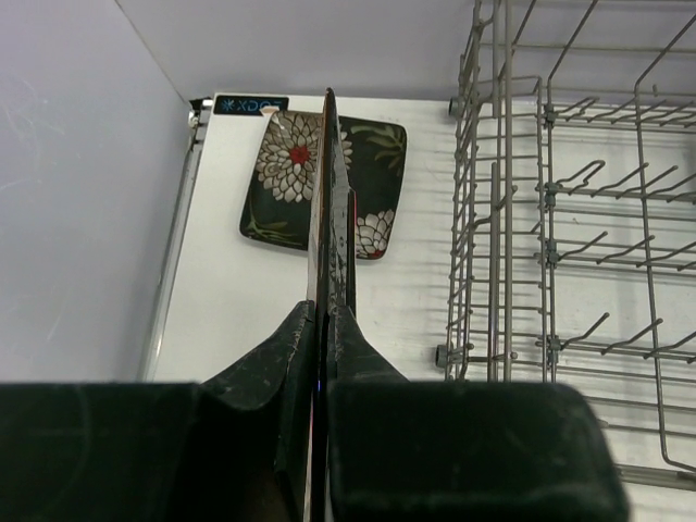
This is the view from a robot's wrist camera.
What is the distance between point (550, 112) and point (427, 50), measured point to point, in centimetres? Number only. 17.9
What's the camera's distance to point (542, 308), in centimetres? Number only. 49.6
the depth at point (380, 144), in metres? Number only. 0.568
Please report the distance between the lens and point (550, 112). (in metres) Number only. 0.549
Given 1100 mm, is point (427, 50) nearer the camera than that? Yes
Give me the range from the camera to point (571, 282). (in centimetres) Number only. 51.1
